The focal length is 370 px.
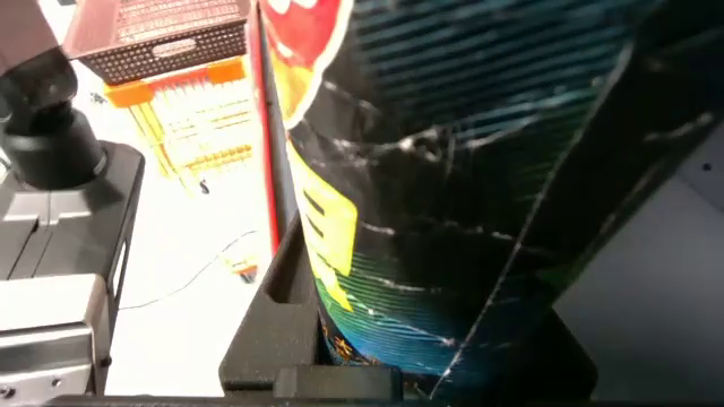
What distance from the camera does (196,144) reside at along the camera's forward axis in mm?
1433

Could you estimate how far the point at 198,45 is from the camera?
130.5 centimetres

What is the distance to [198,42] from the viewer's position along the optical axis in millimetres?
1297

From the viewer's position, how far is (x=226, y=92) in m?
1.42

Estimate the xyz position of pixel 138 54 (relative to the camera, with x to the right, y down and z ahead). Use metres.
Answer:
(-0.754, -0.503, 1.247)

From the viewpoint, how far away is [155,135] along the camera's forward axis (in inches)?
53.83

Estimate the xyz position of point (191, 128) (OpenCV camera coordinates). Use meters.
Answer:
(-0.656, -0.289, 1.433)

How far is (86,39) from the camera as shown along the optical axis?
4.048ft

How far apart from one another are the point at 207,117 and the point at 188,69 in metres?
0.18

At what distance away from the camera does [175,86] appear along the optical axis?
1.35 meters

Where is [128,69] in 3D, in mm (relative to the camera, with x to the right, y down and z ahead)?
(-799, -458, 1263)

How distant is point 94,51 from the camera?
3.921 feet

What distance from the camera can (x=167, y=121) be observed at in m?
1.40
